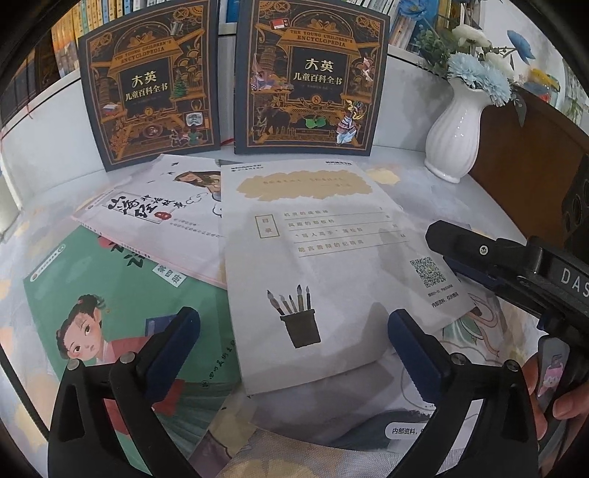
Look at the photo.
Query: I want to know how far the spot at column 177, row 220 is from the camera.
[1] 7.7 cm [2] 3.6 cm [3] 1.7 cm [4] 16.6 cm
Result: 4
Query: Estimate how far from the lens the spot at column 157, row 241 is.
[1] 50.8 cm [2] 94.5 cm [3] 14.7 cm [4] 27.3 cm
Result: 3
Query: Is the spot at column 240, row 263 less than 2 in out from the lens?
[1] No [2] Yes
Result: 1
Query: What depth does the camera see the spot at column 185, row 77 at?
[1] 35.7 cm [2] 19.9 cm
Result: 2
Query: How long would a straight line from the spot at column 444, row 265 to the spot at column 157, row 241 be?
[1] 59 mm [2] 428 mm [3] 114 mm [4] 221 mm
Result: 4
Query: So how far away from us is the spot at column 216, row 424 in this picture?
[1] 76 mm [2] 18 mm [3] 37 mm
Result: 1
